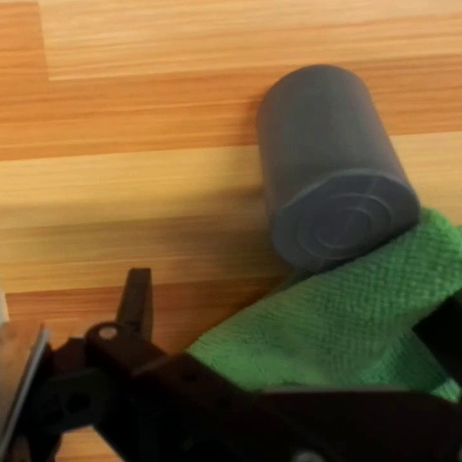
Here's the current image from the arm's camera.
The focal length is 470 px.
**Question:** Looking at the grey cup, how wide is it?
**Answer:** 4.3 cm

**Question:** Give the depth of the grey cup relative to the camera.
**Answer:** 14.1 cm

